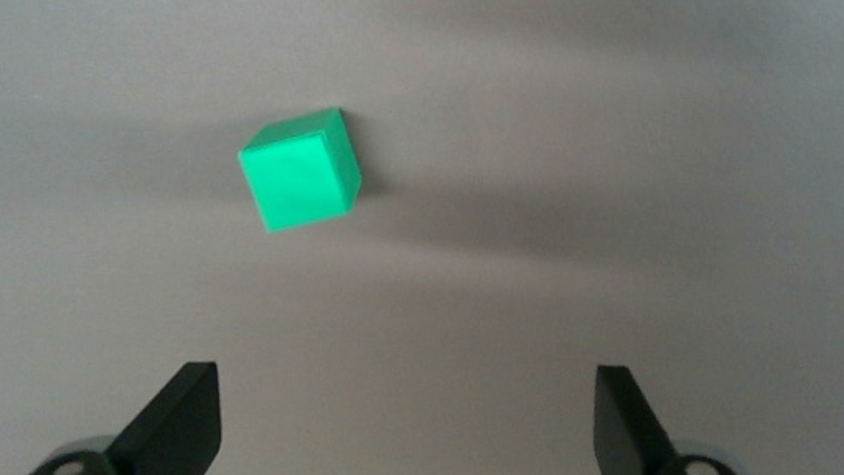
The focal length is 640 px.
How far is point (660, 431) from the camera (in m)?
0.119
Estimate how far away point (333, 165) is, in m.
0.234
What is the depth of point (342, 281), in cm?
29.1
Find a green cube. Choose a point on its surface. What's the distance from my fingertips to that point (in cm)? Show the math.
Where the fingertips would meet: pixel (408, 405), depth ≈ 16.4 cm
Green cube: pixel (302, 169), depth ≈ 23.2 cm
Ahead = object depth - fingertip depth = 23.2 - 16.4 = 6.8 cm
Right of the fingertips ≈ -4.2 cm
Down from the fingertips ≈ -6.0 cm
Total distance = sqrt(ahead^2 + right^2 + down^2) = sqrt(6.8^2 + (-4.2)^2 + (-6.0)^2) = 10.0 cm
